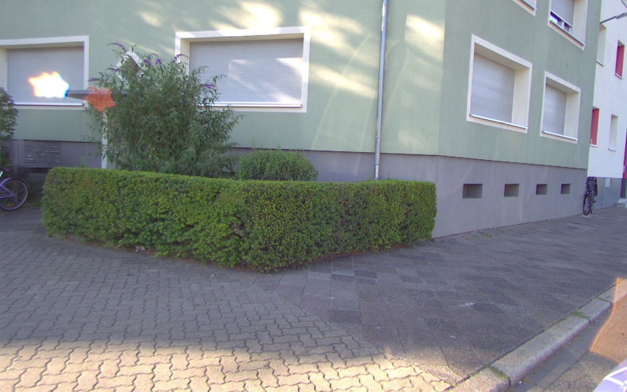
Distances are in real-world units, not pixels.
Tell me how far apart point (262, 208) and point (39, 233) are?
12.6 ft

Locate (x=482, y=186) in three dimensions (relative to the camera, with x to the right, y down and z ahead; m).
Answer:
(3.84, -0.22, 9.14)

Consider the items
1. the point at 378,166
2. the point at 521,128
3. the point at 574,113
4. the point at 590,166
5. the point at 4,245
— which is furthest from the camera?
the point at 590,166

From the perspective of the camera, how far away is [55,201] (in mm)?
5573

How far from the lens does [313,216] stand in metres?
5.22

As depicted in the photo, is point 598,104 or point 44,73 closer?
point 44,73

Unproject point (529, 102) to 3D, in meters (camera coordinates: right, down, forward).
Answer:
(5.51, -2.30, 10.23)

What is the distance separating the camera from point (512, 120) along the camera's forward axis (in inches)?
386

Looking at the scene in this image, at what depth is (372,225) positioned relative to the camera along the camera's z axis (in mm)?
6195

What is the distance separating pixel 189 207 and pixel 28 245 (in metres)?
2.46

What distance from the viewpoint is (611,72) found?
51.9ft

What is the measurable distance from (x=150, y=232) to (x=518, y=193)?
919cm

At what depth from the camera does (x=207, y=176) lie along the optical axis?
239 inches

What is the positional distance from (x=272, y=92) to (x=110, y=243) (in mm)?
4775

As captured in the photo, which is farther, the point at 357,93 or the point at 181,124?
the point at 357,93

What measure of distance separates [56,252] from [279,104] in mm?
4888

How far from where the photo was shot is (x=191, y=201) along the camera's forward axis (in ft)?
16.2

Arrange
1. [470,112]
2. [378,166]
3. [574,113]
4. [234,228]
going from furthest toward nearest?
[574,113], [470,112], [378,166], [234,228]

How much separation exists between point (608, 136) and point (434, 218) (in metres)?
13.2

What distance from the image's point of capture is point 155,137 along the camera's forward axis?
6.32 meters

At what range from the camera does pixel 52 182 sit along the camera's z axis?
5579mm

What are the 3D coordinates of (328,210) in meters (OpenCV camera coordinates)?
(0.20, 0.19, 5.47)
